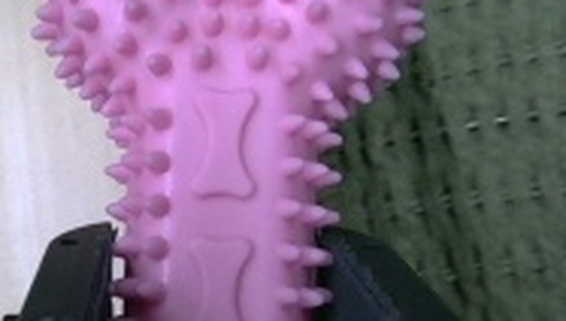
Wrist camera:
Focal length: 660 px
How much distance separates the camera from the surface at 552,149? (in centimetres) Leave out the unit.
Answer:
25.1
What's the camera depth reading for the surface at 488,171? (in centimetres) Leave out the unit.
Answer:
24.9
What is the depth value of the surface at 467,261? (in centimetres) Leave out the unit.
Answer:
24.0
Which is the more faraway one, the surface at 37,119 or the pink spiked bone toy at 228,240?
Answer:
surface at 37,119
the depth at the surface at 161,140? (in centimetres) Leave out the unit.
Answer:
8.2
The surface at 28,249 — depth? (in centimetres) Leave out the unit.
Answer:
24.3
